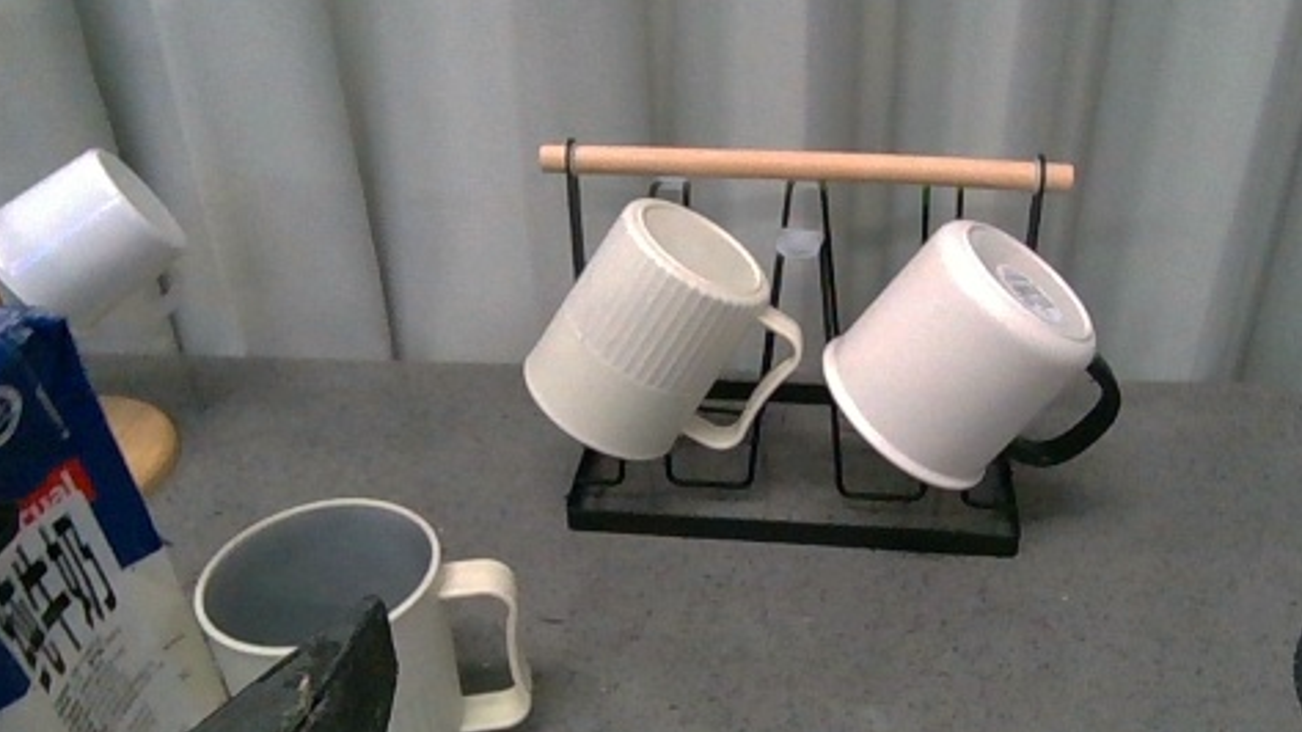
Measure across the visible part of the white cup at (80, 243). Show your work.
True size ≈ 6.7 cm
Edges: (43, 180), (116, 303)
Size in the image = √((116 − 43)² + (303 − 180)²) = 143 px
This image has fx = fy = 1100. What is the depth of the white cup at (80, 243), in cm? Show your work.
Distance = focal length × true size ÷ size in the image = 1100 × 6.7 ÷ 143 = 51.5 cm
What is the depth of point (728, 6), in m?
0.60
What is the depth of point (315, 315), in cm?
69.3
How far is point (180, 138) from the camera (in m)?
0.65
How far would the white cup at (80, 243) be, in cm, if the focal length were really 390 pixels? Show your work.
Distance = focal length × true size ÷ size in the image = 390 × 6.7 ÷ 143 = 18.3 cm
